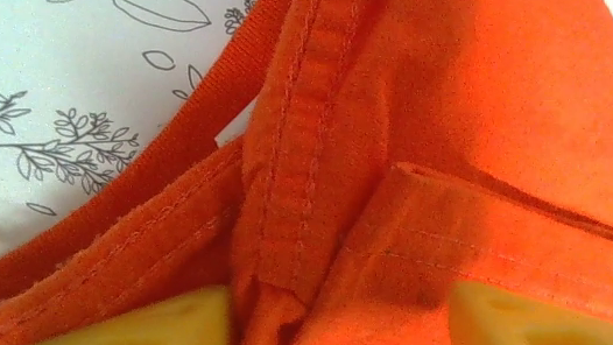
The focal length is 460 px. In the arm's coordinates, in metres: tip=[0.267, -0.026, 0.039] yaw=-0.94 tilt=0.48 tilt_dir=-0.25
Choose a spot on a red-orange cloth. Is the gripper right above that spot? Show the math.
Red-orange cloth: pixel (458, 121)
Where the gripper would land: (342, 303)
Error right in the picture ≈ 0.031 m
Error up in the picture ≈ 0.036 m
Picture right, in the arm's axes = (cos(yaw), sin(yaw)) = (cos(-0.94), sin(-0.94)) = (0.590, -0.808)
Picture up, in the arm's axes = (-sin(yaw), cos(yaw)) = (0.808, 0.590)
Move = error right · picture right + error up · picture up = 0.031 · (0.590, -0.808) + 0.036 · (0.808, 0.590) = (0.047, -0.004) m
Goal = tip + move = (0.267, -0.026) + (0.047, -0.004) = (0.314, -0.030) m
Length of the move = √(0.047² + (-0.004)²) = 0.047 m
Lined up (within 0.02 m)? 0.047 ≥ 0.02, so no
